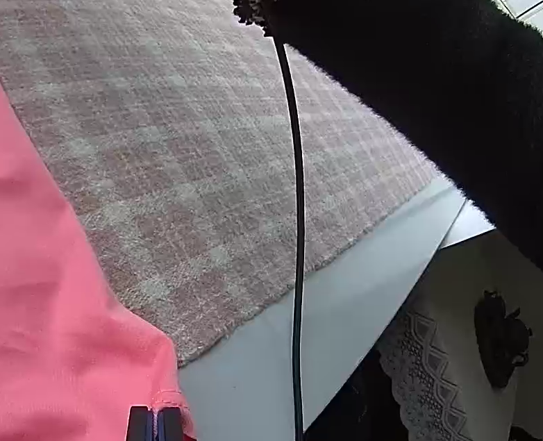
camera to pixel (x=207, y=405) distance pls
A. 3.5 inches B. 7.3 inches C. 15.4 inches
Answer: B
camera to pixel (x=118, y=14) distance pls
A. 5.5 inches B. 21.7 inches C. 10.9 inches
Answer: C
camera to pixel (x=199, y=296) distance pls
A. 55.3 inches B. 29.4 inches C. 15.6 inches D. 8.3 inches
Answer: D
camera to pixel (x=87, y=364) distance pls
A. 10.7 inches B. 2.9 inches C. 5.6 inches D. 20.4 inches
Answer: C
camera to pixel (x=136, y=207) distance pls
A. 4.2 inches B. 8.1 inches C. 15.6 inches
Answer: B
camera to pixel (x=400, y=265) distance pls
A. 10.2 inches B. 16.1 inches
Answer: B
